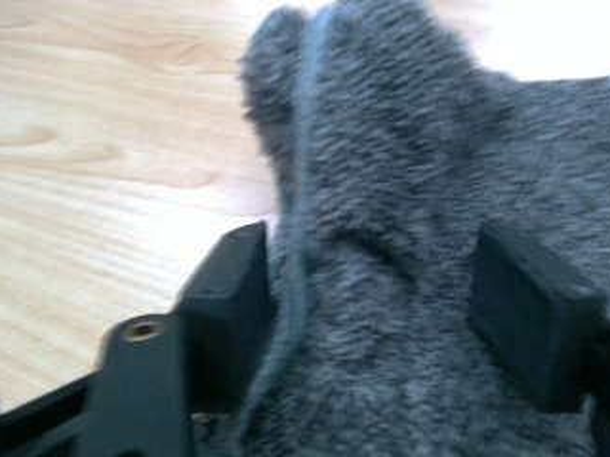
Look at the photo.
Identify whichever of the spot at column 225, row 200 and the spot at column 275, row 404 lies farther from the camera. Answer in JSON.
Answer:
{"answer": "spot at column 225, row 200"}
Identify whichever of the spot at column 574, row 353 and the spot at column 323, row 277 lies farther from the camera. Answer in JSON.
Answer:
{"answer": "spot at column 323, row 277"}
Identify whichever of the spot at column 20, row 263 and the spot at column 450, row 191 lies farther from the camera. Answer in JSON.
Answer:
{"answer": "spot at column 20, row 263"}
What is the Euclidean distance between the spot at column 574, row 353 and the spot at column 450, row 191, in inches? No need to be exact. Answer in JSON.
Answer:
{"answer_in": 2}
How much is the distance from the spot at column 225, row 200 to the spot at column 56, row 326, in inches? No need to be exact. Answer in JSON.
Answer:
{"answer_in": 3}
